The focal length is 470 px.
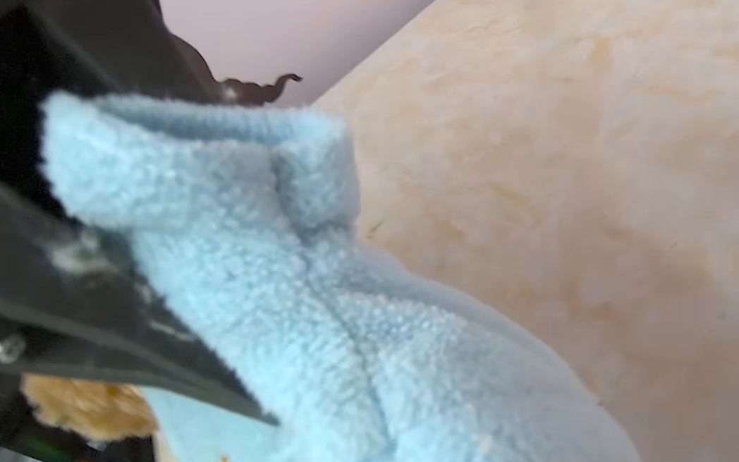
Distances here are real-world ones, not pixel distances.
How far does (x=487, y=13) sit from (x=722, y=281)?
17.20 inches

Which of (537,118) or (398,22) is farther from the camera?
(398,22)

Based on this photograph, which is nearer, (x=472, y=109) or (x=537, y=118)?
(x=537, y=118)

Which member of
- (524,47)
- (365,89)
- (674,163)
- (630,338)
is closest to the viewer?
(630,338)

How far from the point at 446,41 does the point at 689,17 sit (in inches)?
10.58

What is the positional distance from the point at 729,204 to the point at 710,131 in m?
0.066

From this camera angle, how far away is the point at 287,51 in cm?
69.8

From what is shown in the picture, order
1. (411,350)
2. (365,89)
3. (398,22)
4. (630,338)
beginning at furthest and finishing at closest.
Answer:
1. (398,22)
2. (365,89)
3. (630,338)
4. (411,350)

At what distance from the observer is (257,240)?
0.261 feet

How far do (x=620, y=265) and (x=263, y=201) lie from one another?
274 mm

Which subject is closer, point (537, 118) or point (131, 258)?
point (131, 258)

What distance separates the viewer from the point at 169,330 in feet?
0.269

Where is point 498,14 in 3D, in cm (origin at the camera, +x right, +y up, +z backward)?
(15.6, 23.8, -56.7)

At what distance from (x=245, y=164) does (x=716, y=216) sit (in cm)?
30.7

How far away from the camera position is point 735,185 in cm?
27.9

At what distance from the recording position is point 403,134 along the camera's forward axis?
0.510 meters

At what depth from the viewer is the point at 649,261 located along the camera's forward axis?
0.278 m

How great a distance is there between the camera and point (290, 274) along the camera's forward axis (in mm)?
80

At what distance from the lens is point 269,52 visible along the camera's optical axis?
690 millimetres

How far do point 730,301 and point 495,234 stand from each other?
160 millimetres

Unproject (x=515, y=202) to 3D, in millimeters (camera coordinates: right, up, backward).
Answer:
(117, 21, -368)

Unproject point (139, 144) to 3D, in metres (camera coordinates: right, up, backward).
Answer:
(-0.031, 0.011, -0.071)

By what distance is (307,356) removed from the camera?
0.074 m
